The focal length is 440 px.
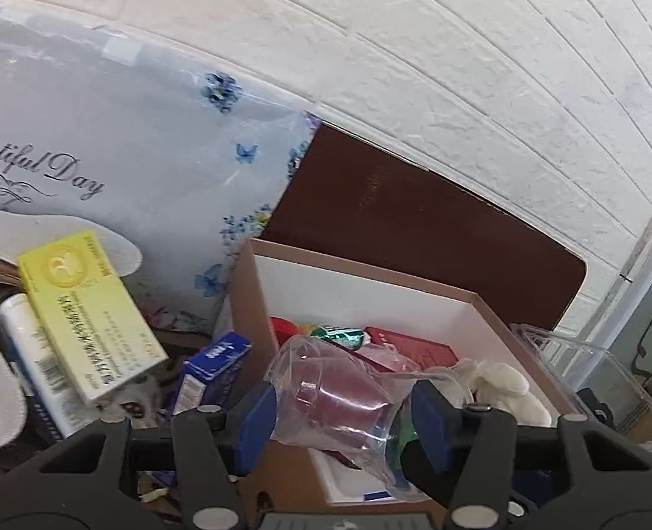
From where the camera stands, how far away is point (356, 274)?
0.451 meters

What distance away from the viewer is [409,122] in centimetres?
44.1

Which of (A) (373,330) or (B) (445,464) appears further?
(A) (373,330)

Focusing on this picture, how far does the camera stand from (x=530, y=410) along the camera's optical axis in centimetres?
34.4

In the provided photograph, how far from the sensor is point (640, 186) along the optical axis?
627 mm

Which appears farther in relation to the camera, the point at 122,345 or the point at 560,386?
the point at 560,386

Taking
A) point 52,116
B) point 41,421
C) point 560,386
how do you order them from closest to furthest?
point 41,421 → point 52,116 → point 560,386

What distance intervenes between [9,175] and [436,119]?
0.428 m

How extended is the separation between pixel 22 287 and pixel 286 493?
23.5 centimetres

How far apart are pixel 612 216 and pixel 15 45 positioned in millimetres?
840

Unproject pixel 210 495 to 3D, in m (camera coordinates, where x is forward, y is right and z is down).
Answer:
(0.066, -0.020, 0.039)

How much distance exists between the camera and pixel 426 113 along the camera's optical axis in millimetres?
441

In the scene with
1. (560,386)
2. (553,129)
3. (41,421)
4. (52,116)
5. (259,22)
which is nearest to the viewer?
(41,421)

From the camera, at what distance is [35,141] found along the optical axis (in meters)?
0.301

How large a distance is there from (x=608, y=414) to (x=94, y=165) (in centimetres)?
66.3

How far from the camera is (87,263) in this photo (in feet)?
0.937

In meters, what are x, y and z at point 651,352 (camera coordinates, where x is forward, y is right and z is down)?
(0.953, 0.898, 0.232)

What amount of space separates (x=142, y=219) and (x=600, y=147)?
2.024 ft

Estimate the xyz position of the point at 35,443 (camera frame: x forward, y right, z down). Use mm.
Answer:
(211, -181, 107)

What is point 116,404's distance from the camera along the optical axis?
26.9 centimetres

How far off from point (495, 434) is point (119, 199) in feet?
1.173

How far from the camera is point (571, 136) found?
1.710 feet

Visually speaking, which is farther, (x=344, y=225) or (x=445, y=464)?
(x=344, y=225)
